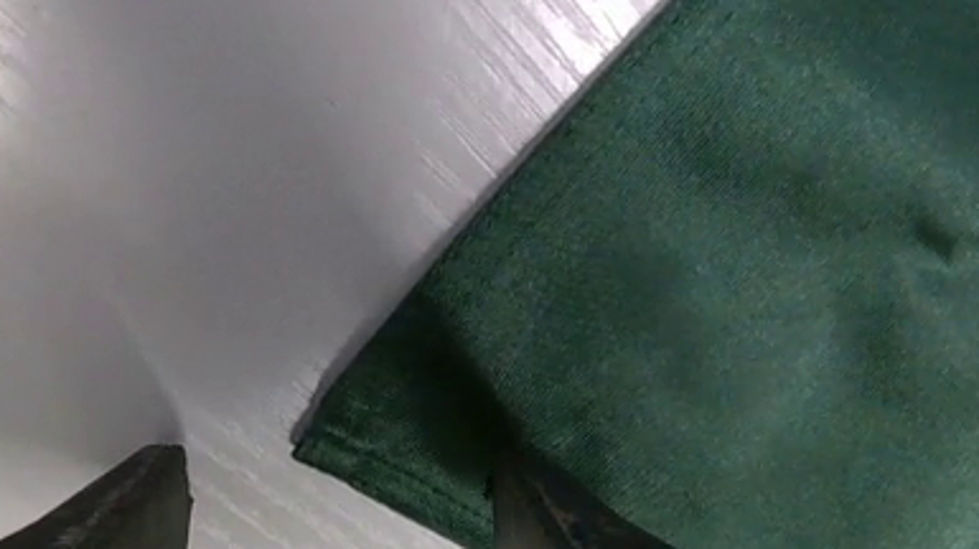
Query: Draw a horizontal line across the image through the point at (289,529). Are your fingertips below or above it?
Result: above
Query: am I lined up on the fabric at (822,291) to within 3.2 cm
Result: no
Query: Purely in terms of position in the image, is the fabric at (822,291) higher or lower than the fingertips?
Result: higher
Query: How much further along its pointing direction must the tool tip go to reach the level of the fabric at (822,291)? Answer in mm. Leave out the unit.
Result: 18
